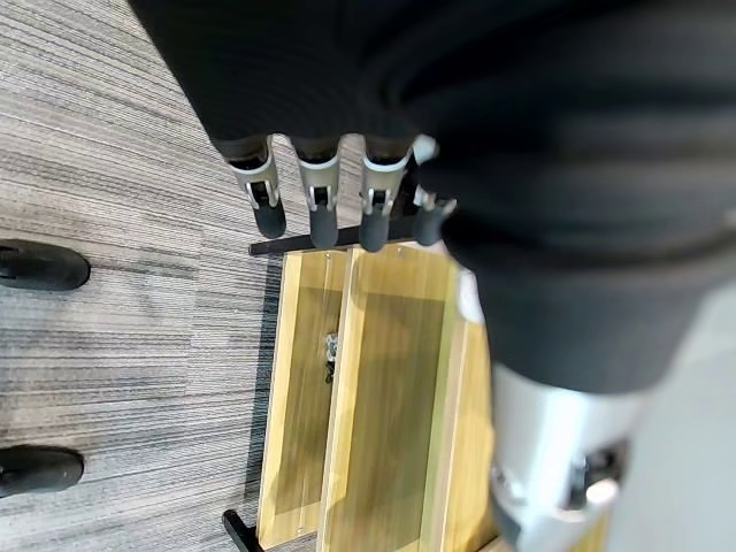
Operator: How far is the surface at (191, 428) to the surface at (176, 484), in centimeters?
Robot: 10.0 cm or so.
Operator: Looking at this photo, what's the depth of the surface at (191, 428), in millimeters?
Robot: Approximately 653 mm.
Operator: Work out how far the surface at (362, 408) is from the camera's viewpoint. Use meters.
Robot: 0.534 m from the camera.
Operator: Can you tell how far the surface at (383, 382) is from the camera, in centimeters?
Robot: About 55.5 cm from the camera.
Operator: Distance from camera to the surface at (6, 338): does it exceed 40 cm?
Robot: yes
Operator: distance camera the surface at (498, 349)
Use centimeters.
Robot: Roughly 6.4 cm.
